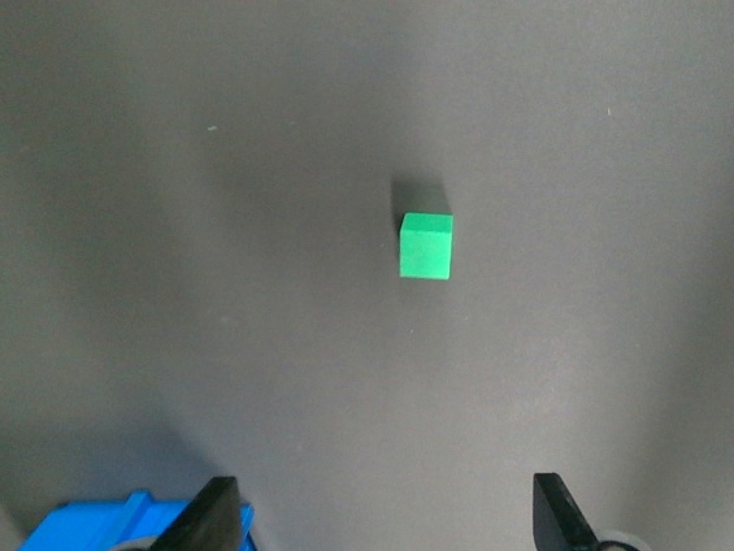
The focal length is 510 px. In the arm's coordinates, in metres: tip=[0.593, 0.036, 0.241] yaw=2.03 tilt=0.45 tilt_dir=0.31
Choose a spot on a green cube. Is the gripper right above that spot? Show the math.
Green cube: pixel (425, 241)
Spot straight below the gripper: (426, 249)
Offset right in the image ≈ 0.000 m
Offset up in the image ≈ 0.006 m
Image right, in the arm's axes = (cos(yaw), sin(yaw)) = (cos(2.03), sin(2.03)) = (-0.443, 0.896)
Image up, in the arm's axes = (-sin(yaw), cos(yaw)) = (-0.896, -0.443)
Move = offset right × image right + offset up × image up = 0.000 × (-0.443, 0.896) + 0.006 × (-0.896, -0.443) = (-0.005, -0.003) m
Target = tip + move = (0.593, 0.036) + (-0.005, -0.003) = (0.588, 0.033) m
Length of the move = √((-0.005)² + (-0.003)²) = 0.006 m
Lined up (within 0.02 m)? 0.006 < 0.02, so yes
